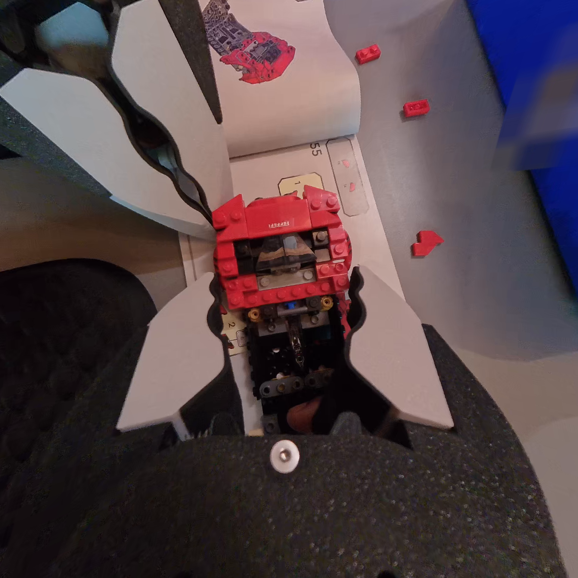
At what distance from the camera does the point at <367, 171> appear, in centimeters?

~16.2 centimeters

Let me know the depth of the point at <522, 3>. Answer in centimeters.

~14.5 centimeters

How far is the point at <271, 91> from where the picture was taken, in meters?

~0.143 meters

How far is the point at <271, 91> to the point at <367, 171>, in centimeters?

~7.6 centimeters

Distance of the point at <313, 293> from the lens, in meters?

~0.130 meters

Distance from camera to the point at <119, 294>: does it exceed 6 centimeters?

yep

